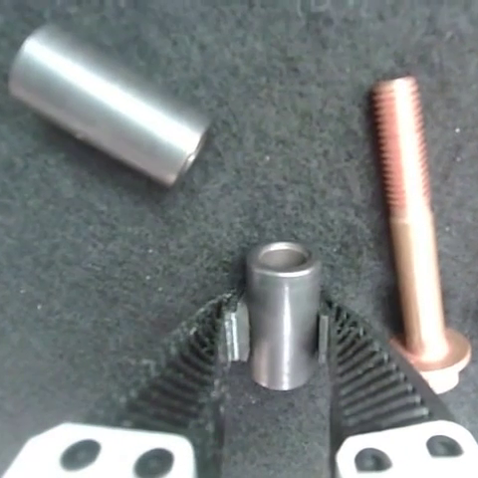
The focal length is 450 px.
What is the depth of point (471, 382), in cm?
14.1
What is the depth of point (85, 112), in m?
0.10
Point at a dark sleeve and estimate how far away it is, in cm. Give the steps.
Pixel: (283, 300)
Edge pixels: (281, 390), (284, 242)
Size in pixels = sqrt((284 - 281)**2 + (390 - 242)**2) = 148 px
True size ~ 4.0 cm
Distance from the camera = focal length * true size / size in pixels = 450 * 4.0 / 148 = 12.2 cm
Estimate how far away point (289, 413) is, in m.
0.15
